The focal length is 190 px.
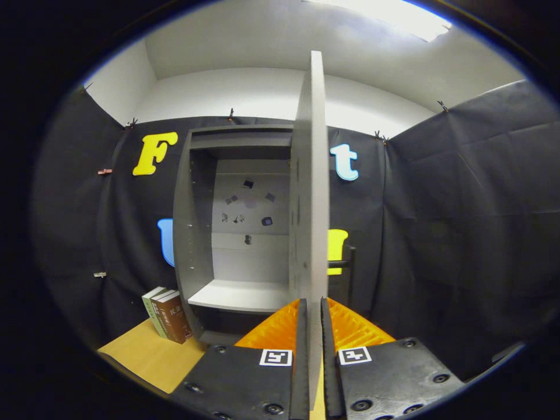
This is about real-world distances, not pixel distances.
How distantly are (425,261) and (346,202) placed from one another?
0.58 meters

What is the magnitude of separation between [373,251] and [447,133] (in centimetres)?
89.9

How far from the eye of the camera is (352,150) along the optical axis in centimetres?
108.1

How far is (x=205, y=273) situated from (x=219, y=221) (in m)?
0.25

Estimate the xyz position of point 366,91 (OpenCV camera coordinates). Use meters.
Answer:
(0.678, -1.193, 1.223)

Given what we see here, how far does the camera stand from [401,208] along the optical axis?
949 mm

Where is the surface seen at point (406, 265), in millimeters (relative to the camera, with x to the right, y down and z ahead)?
(695, 357, 851)

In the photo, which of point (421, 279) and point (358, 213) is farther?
point (358, 213)

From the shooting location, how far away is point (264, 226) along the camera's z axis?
2.532 feet

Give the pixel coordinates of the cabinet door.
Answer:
(311, 186)

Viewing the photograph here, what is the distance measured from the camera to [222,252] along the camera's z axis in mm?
756

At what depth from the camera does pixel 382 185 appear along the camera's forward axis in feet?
3.50

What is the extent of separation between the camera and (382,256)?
1002 mm

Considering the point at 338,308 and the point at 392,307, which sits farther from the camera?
the point at 392,307

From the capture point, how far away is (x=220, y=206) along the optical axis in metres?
0.78

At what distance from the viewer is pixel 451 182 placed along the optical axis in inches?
24.71

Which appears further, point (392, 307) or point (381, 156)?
point (381, 156)

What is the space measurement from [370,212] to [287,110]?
881 mm
